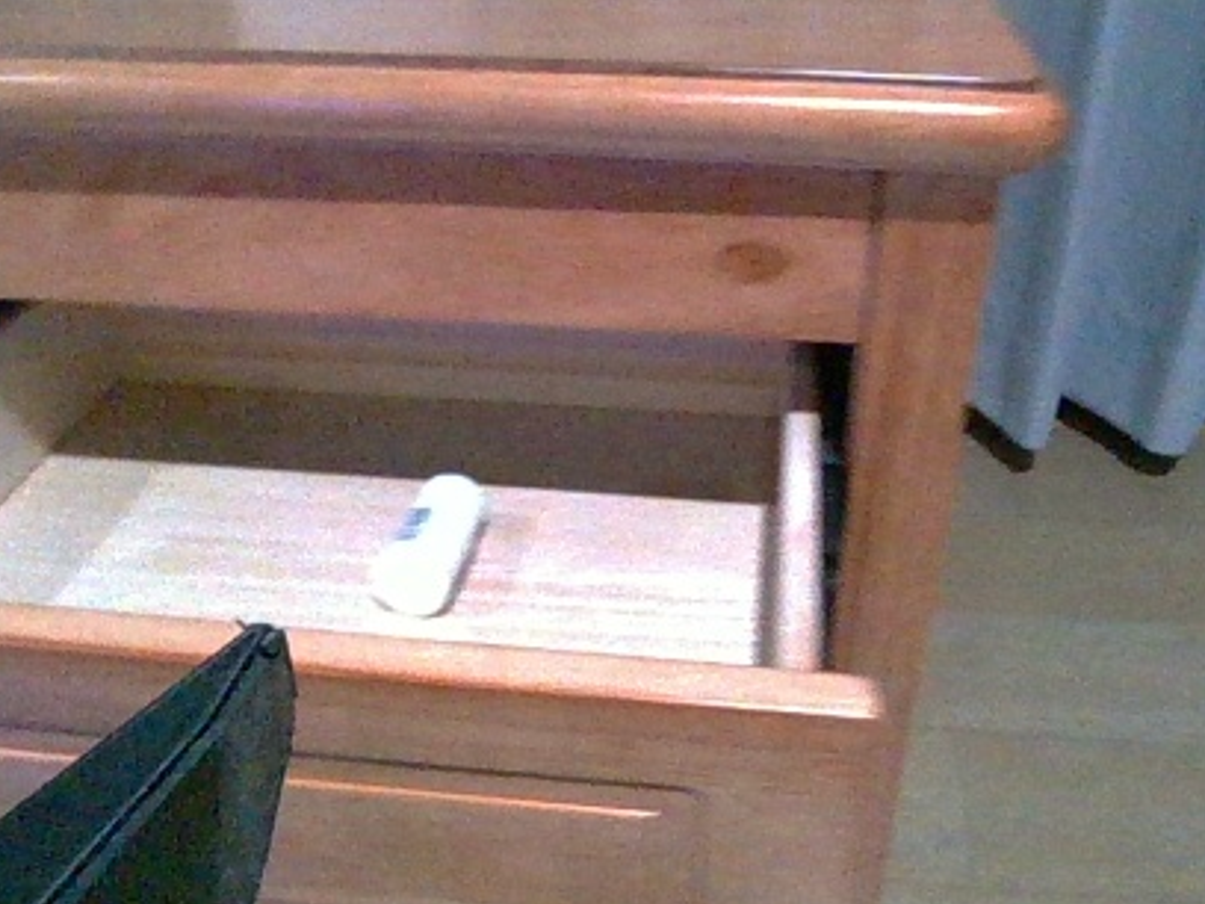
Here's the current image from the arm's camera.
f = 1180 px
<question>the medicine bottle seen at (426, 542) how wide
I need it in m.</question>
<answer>0.033 m.</answer>
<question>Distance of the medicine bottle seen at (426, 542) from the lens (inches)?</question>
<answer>18.1 in.</answer>
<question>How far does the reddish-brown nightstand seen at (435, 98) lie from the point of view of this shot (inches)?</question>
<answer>14.1 in.</answer>
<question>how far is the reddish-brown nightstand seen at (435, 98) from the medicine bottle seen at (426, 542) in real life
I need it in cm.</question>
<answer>18.1 cm.</answer>
